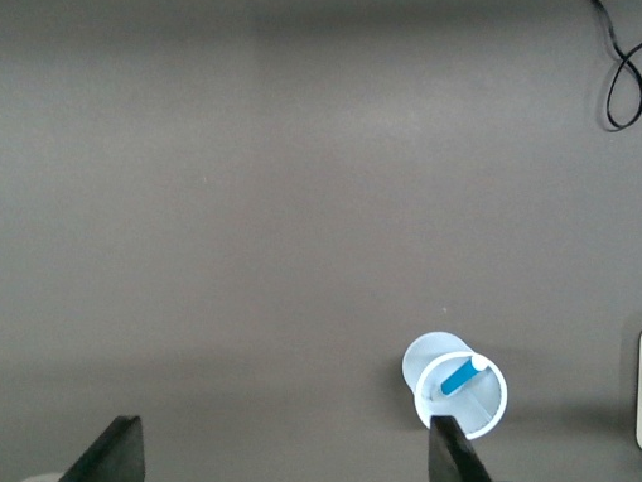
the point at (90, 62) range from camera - 0.533 metres
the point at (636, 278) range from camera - 0.557 metres
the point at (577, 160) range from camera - 0.545 metres
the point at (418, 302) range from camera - 0.559 metres
